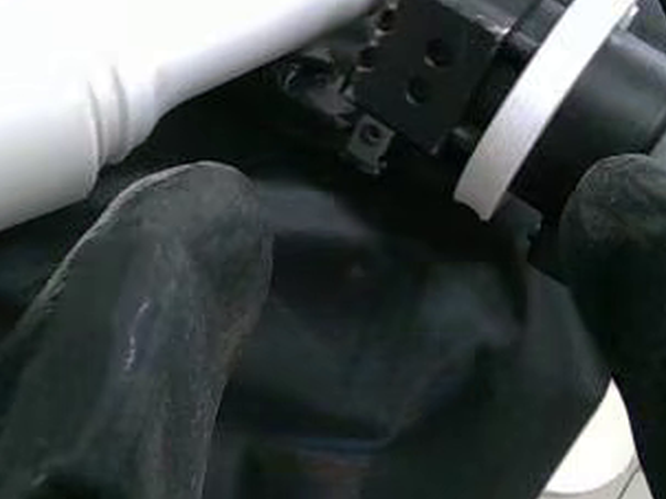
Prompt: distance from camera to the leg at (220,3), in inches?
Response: Approximately 6.4 in.

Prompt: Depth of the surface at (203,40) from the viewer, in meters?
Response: Approximately 0.160 m.

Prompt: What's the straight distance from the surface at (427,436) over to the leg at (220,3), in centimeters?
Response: Approximately 10.6 cm.

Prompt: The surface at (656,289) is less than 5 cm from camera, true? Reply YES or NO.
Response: NO.

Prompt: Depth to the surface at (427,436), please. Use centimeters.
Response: Approximately 20.7 cm.

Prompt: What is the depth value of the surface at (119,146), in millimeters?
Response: Approximately 157 mm.

